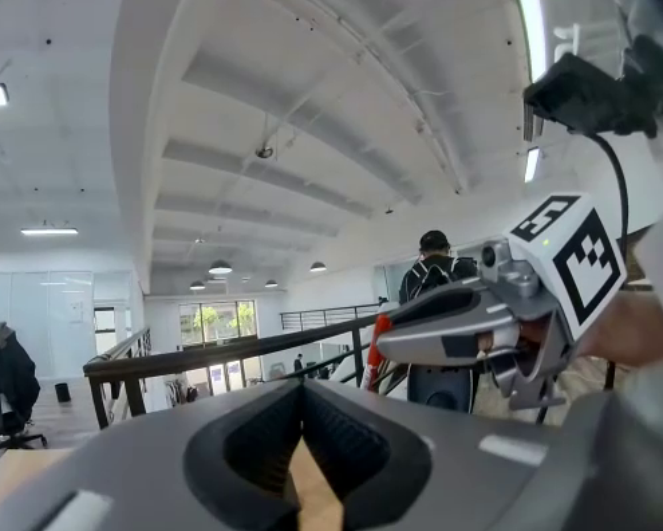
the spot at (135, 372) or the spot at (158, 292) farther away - the spot at (158, 292)
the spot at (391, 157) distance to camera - 3.5 m
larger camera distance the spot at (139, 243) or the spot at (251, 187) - the spot at (251, 187)
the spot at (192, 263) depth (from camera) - 5.1 m
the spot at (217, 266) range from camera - 3.6 m
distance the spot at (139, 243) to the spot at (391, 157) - 4.1 m
